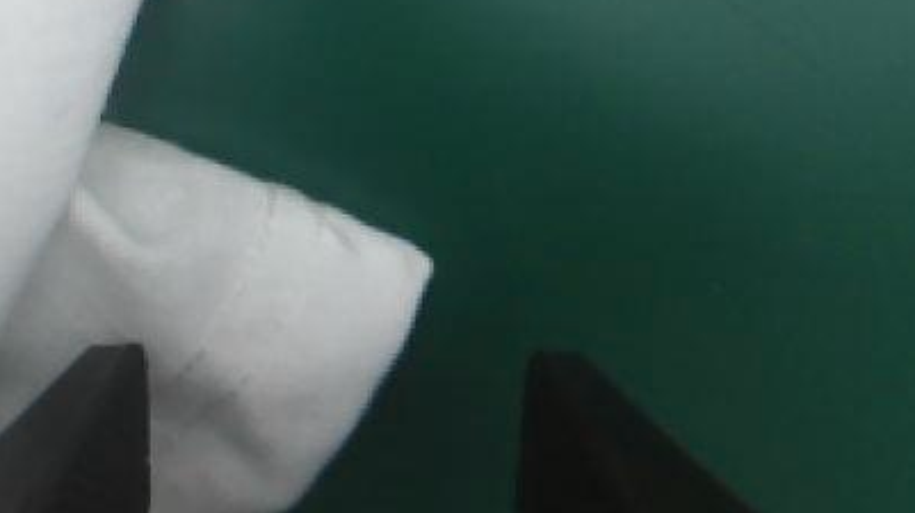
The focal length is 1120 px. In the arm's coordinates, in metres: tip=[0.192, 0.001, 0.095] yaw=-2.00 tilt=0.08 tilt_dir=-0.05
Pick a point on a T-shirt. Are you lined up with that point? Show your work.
T-shirt: pixel (256, 290)
Where the gripper would land: (335, 394)
Error right in the picture: about -0.009 m
Error up in the picture: about 0.012 m
Picture right, in the arm's axes = (cos(yaw), sin(yaw)) = (cos(-2.00), sin(-2.00)) = (-0.416, -0.909)
Picture up, in the arm's axes = (-sin(yaw), cos(yaw)) = (0.909, -0.416)
Move = error right * picture right + error up * picture up = -0.009 * (-0.416, -0.909) + 0.012 * (0.909, -0.416) = (0.015, 0.003) m
Goal = tip + move = (0.192, 0.001) + (0.015, 0.003) = (0.207, 0.004) m
Distance to move = sqrt(0.015^2 + 0.003^2) = 0.015 m
Lined up (within 0.02 m)? 0.015 < 0.02, so yes
